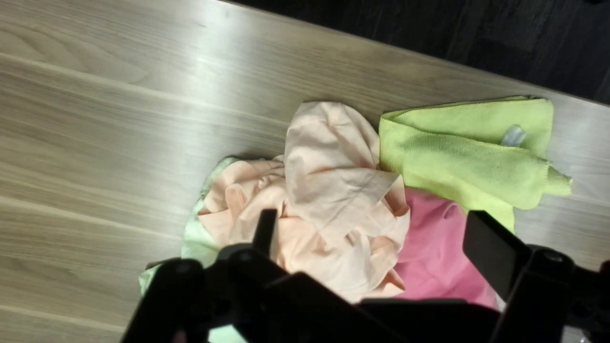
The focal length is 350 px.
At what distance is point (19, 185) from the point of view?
421 mm

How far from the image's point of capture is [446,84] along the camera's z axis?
386mm

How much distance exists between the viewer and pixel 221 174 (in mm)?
400

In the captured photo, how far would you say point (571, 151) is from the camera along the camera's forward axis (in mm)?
410

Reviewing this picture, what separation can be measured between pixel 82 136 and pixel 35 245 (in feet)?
0.55

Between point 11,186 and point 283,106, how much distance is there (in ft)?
1.12

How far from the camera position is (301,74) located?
38.1 cm

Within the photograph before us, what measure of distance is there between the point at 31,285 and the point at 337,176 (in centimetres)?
44.1

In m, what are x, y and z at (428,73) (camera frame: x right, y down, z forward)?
(0.134, -0.110, 0.383)

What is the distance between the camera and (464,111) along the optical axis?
1.273ft

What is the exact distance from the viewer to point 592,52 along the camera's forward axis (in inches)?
43.00

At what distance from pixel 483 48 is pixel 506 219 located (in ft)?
2.81

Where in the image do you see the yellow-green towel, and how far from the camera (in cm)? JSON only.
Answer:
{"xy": [467, 167], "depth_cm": 37.5}

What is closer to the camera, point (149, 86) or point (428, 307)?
point (428, 307)

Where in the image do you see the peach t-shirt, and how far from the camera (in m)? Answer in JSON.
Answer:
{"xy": [333, 190], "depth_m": 0.346}

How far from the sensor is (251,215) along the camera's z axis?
369mm

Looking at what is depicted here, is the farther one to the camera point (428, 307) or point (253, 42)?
point (253, 42)

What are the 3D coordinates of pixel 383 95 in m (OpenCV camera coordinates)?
(0.086, -0.087, 0.389)

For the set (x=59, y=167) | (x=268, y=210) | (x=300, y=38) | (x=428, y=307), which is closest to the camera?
(x=428, y=307)
